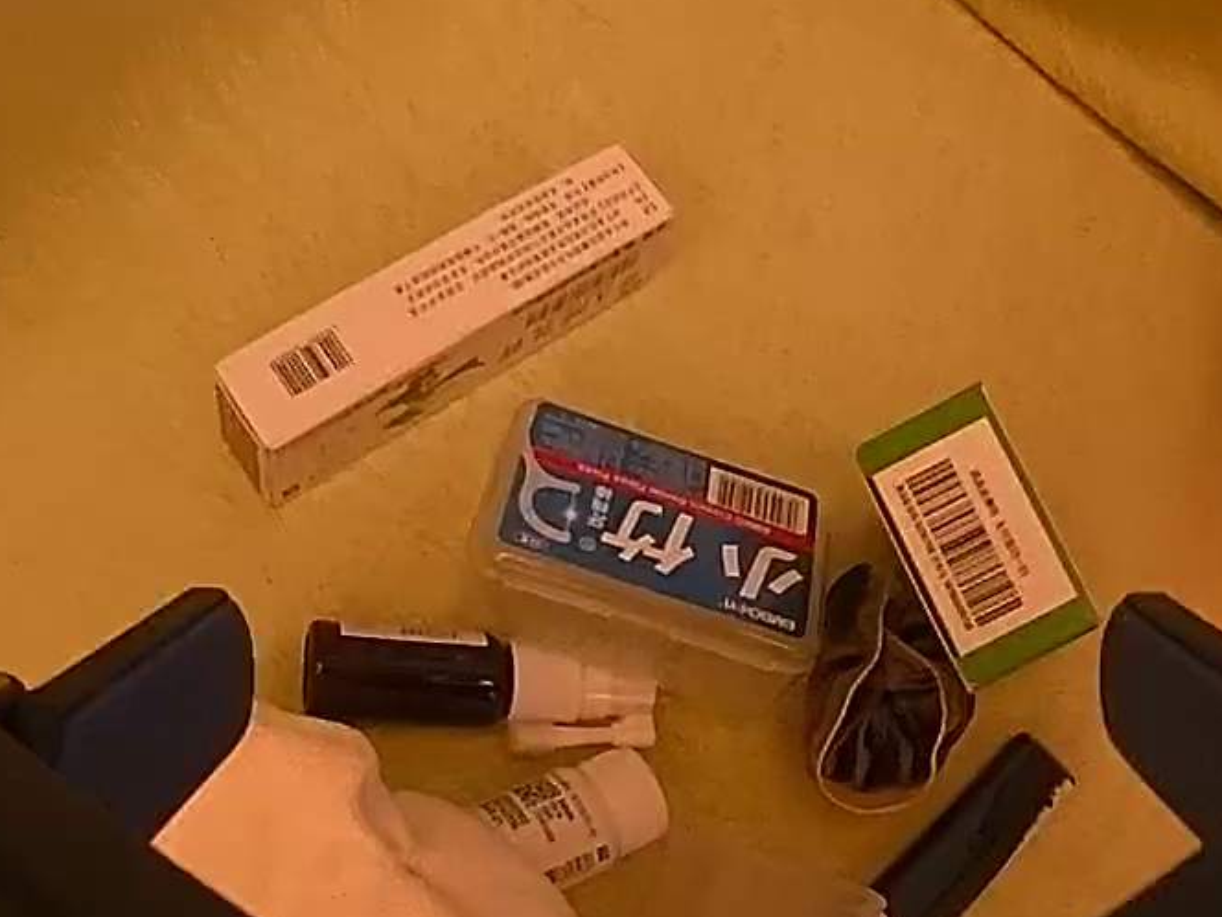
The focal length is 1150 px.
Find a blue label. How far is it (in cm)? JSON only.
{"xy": [617, 503], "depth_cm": 26.0}
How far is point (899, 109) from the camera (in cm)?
36.8
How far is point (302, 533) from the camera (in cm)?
28.0
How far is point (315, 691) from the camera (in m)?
0.246
